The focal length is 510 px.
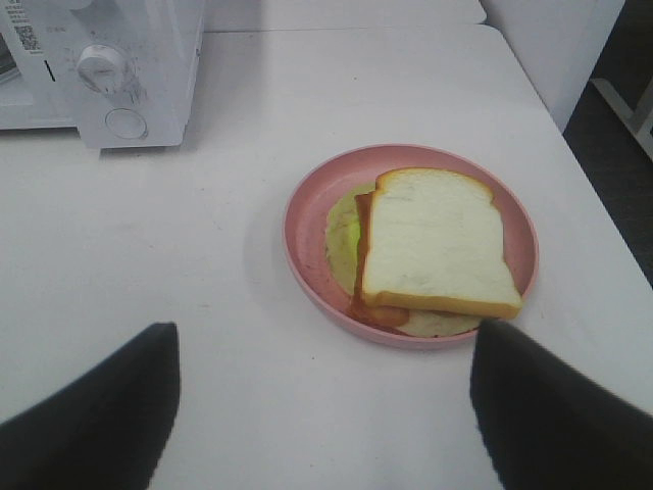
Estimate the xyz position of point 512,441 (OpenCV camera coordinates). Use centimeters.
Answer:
(3.7, 4.3, 10.1)

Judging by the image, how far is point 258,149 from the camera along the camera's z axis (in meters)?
0.532

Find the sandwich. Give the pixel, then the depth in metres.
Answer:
[434, 246], 0.381 metres

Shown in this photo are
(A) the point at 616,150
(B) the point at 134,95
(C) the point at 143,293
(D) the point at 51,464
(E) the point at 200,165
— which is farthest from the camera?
(A) the point at 616,150

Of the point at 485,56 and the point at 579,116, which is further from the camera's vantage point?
the point at 579,116

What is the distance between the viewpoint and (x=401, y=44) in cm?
67.3

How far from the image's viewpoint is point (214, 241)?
451 millimetres

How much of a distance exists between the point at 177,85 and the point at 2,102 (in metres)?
0.152

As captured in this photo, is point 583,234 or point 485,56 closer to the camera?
point 583,234

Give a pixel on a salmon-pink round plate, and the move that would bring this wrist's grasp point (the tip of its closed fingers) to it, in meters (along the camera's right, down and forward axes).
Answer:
(307,218), offset (-0.017, -0.037, 0.333)

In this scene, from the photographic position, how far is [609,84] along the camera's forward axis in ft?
6.253

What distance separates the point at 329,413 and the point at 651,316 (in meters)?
0.267

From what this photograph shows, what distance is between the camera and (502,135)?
553 millimetres

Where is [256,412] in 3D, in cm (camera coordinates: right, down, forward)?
(-4.8, 12.9, 35.2)

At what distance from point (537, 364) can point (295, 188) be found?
36.4cm

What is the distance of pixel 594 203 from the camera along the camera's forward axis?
1.603ft

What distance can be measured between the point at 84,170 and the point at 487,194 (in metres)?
0.383

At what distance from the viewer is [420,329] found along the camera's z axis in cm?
37.1

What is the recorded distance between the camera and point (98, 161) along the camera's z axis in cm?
51.8
